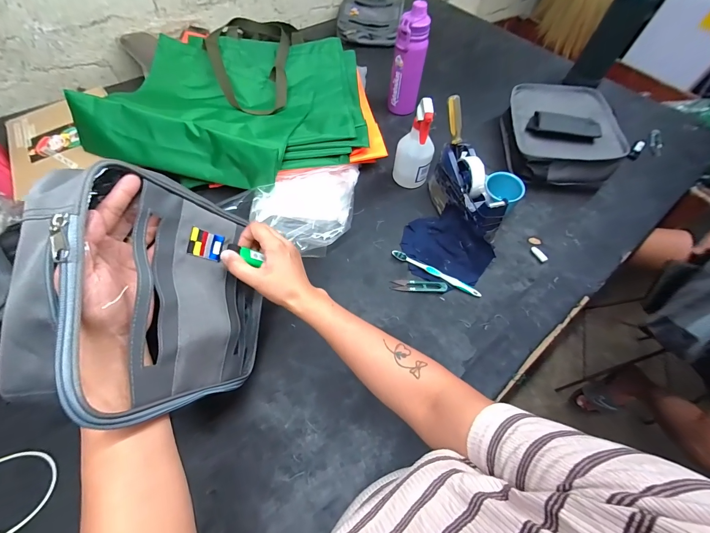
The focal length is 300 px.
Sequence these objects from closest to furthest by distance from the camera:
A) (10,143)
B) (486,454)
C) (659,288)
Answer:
(486,454)
(10,143)
(659,288)

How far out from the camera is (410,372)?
34.3 cm

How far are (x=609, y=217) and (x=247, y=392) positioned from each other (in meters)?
0.792

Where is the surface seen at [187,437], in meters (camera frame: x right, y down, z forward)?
(-0.233, 0.237, 0.418)

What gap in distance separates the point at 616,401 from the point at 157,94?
1679 millimetres

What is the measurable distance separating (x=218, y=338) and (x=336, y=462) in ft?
0.787

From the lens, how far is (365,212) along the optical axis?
65.0 cm

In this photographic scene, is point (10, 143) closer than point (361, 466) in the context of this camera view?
No

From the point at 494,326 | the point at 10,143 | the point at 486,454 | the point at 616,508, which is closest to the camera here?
the point at 616,508

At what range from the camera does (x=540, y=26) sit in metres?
1.514

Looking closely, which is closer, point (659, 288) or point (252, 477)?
point (252, 477)

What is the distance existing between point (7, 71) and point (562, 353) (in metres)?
2.028

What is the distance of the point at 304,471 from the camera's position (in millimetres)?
410

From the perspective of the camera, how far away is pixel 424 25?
2.185 ft

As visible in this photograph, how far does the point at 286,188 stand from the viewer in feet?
2.167

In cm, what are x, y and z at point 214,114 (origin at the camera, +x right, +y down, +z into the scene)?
(-30.8, -33.3, 65.6)

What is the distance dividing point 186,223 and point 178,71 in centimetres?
61.6

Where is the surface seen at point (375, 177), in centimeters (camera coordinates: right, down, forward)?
(4.9, -21.1, 71.1)

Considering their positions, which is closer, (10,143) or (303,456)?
(303,456)

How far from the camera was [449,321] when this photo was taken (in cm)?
53.4

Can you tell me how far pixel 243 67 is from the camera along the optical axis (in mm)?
740

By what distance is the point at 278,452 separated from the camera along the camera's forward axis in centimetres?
42.0

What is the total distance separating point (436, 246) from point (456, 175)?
0.471ft
